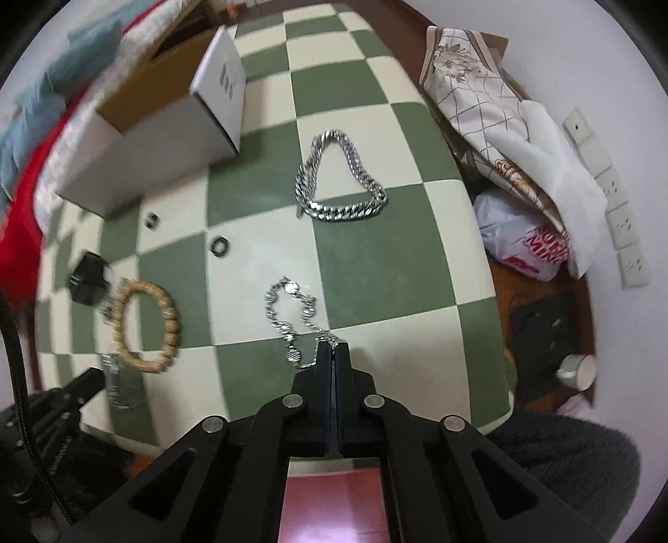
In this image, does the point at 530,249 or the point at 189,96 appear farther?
the point at 530,249

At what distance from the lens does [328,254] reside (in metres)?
0.15

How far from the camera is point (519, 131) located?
0.38 m

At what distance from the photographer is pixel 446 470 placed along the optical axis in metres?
0.05

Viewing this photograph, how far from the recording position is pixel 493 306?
0.449ft

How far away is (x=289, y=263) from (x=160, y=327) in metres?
0.11

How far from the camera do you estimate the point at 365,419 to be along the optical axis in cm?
7.3

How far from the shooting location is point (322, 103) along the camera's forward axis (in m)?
0.17

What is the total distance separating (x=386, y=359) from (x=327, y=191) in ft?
0.36

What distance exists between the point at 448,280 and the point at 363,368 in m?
0.07

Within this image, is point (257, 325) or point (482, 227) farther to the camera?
point (482, 227)

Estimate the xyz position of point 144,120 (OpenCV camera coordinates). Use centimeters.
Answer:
(-12.1, -10.6, 10.7)

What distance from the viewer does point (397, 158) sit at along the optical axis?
0.521ft

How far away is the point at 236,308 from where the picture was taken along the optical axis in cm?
15.4

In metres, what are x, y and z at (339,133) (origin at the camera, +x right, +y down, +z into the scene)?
(0.005, -0.109, 0.165)

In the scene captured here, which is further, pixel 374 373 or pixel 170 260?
pixel 170 260

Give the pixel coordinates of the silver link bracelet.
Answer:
(292, 322)

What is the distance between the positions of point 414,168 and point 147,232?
0.710 ft
